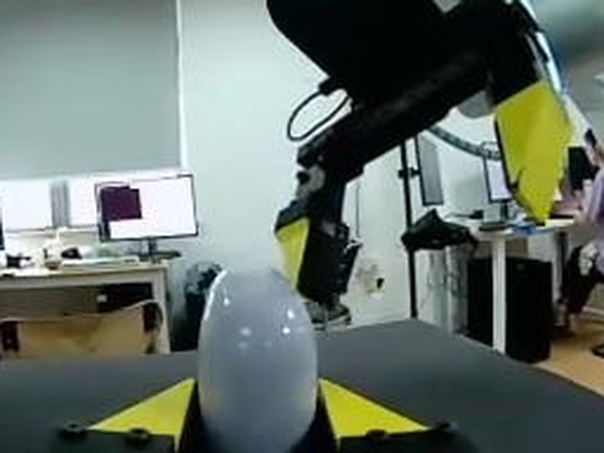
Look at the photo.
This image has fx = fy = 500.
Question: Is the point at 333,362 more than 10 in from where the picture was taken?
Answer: yes

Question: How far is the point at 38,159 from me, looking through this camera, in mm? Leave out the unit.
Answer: 2552

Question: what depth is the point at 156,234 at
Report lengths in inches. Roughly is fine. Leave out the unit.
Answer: 97

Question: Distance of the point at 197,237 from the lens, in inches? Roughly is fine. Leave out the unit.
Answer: 109

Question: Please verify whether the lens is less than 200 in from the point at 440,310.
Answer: yes

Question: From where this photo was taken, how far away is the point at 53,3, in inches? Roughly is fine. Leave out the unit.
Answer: 100

